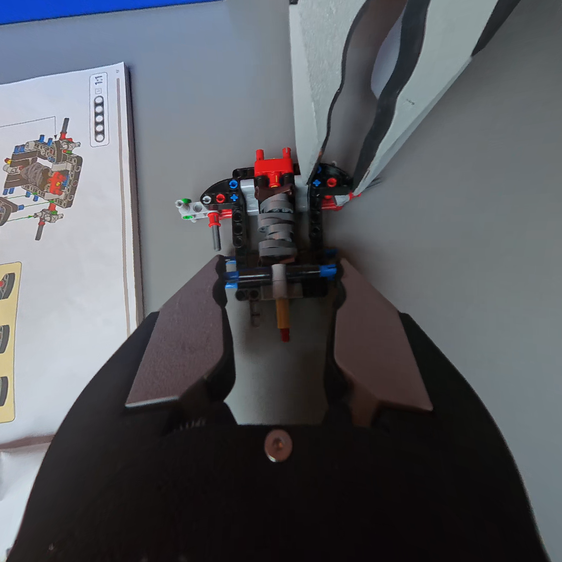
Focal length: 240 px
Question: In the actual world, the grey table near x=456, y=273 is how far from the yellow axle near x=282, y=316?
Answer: Best guess: 11.4 centimetres.

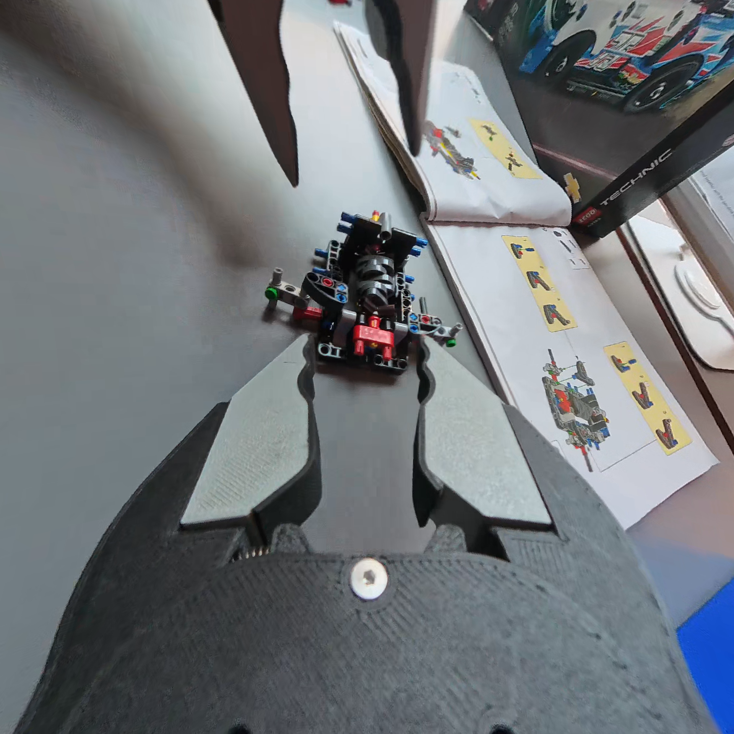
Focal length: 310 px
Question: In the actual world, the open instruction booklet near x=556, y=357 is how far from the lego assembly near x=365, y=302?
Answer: Best guess: 17.7 centimetres.

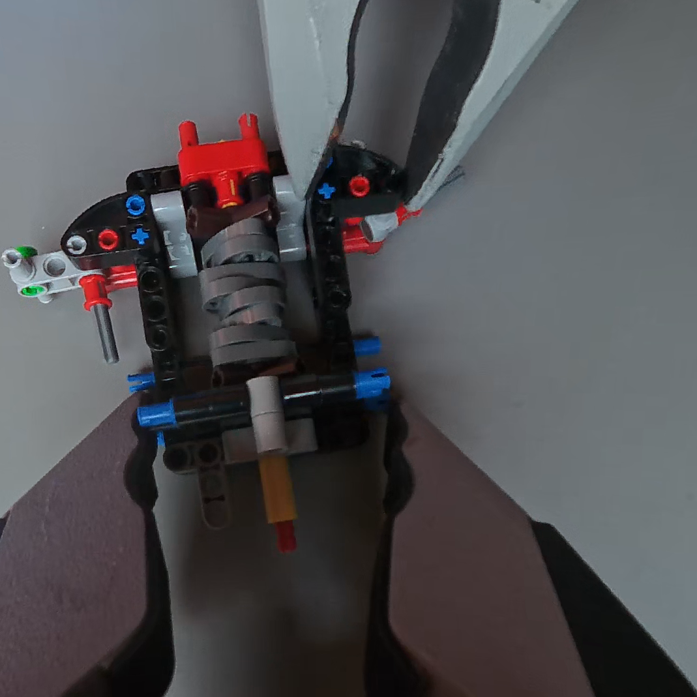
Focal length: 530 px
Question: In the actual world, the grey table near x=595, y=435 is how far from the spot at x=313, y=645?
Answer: Best guess: 10.2 centimetres.

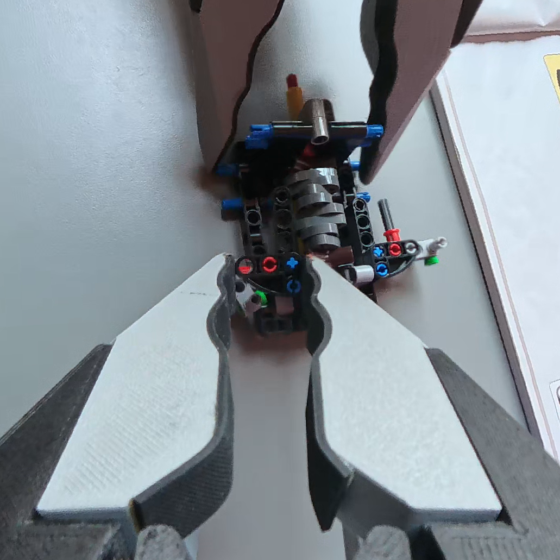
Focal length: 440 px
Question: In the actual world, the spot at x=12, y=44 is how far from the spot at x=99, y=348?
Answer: Best guess: 16.4 centimetres.

